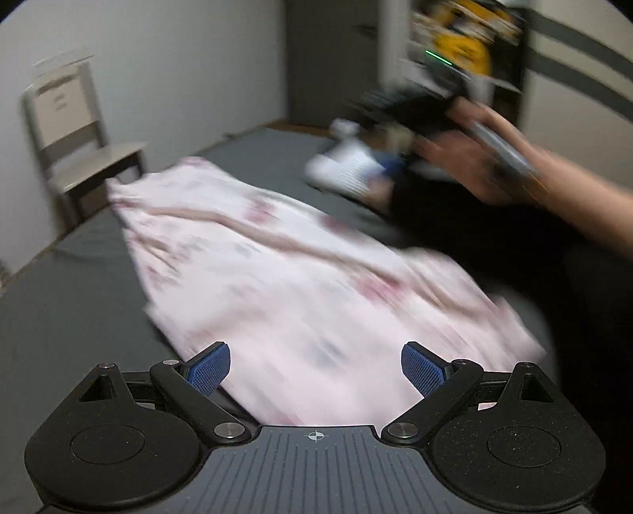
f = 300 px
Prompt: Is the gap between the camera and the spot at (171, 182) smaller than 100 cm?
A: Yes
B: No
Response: A: Yes

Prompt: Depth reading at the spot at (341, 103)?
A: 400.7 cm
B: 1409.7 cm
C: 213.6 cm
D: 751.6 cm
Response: C: 213.6 cm

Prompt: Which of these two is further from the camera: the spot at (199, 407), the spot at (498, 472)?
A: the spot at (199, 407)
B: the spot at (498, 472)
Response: A: the spot at (199, 407)

